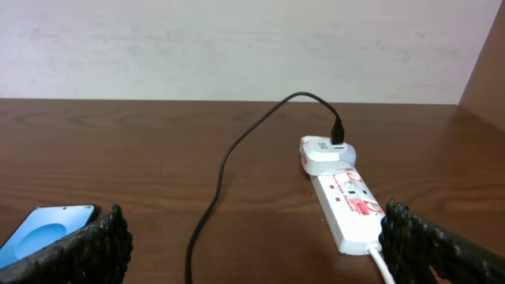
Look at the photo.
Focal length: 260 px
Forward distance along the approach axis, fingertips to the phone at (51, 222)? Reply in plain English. 15.3 cm more.
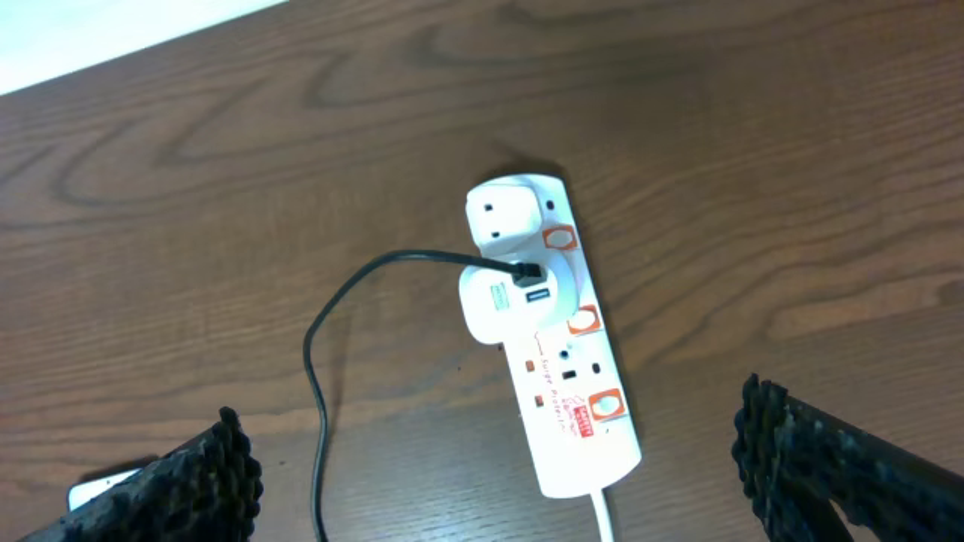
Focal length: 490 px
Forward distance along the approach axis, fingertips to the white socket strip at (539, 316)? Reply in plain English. 17.5 cm more.
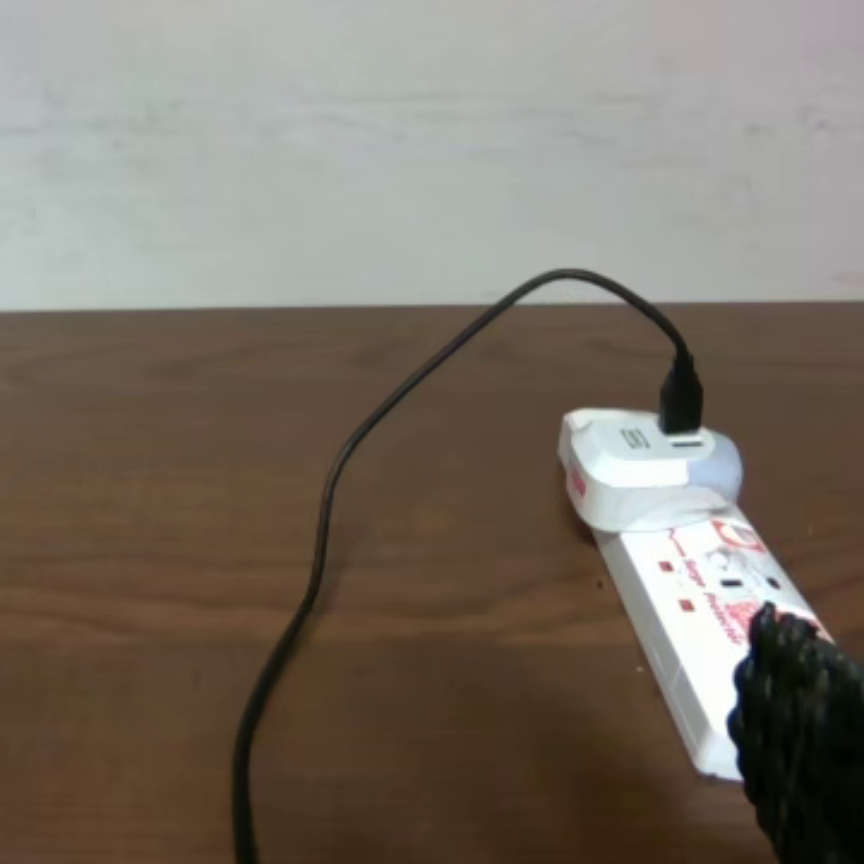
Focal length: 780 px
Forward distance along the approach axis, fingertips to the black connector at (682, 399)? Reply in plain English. 23.8 cm more.
